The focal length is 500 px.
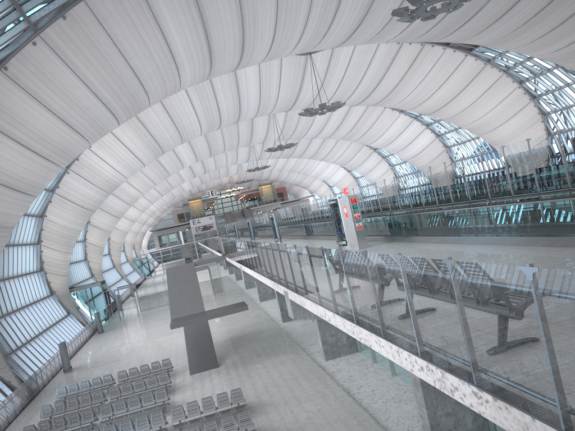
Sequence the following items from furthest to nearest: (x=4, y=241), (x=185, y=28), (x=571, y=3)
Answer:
1. (x=571, y=3)
2. (x=4, y=241)
3. (x=185, y=28)

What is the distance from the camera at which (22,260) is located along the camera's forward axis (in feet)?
122

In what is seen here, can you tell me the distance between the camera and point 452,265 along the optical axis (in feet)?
13.1

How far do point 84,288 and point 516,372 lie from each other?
1949 inches

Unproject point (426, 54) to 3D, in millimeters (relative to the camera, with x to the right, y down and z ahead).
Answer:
(12433, -14392, 44548)

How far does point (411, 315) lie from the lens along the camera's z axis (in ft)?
16.3

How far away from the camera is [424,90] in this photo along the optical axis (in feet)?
160

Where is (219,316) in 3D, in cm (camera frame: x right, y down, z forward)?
(-310, 462, 2280)

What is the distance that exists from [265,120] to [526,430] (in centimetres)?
5965

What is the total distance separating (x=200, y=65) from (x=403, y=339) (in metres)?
25.6

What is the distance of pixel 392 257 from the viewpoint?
512 centimetres

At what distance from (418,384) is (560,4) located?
28.5 meters

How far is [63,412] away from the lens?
2123cm

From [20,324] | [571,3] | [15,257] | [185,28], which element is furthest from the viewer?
[15,257]

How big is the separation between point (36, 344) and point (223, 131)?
34490mm

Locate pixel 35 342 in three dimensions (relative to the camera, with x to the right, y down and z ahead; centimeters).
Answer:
(-1671, 840, 3304)

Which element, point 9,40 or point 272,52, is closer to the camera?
point 9,40

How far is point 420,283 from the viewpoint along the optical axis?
4.61 meters

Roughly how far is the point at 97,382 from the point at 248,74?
26926 millimetres

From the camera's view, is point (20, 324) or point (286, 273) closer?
point (286, 273)

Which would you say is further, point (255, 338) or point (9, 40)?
point (255, 338)

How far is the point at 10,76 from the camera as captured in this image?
2124 cm

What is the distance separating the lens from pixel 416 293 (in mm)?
4756
